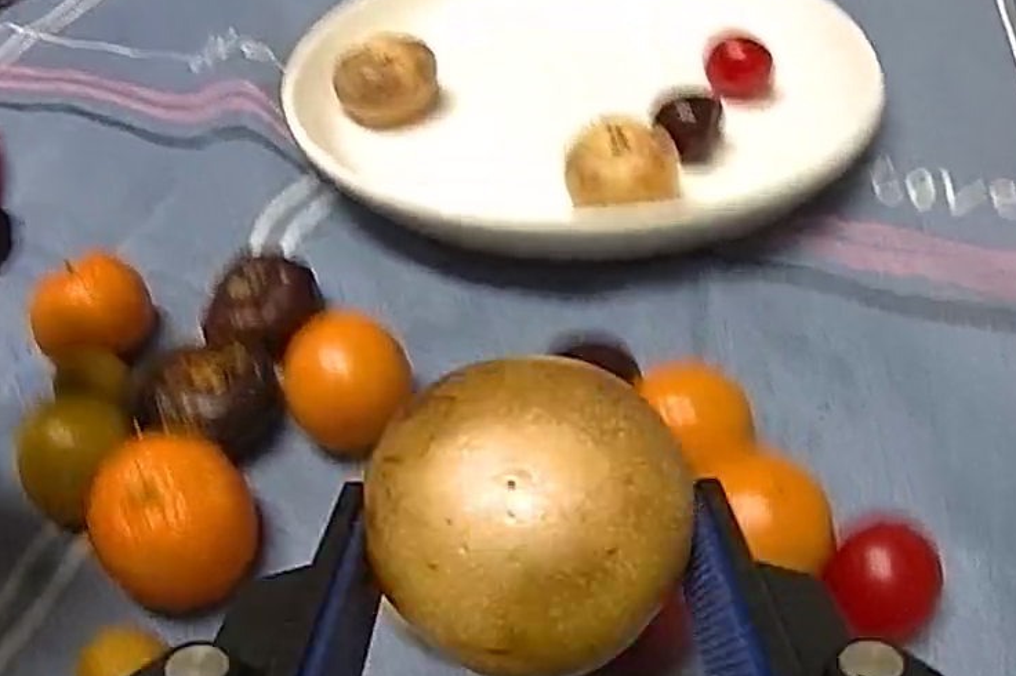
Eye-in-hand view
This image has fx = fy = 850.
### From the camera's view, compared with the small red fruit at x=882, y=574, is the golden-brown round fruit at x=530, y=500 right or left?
left

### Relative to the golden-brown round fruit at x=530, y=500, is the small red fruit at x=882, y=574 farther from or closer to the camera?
farther

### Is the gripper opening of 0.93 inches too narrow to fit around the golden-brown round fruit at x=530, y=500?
Yes.

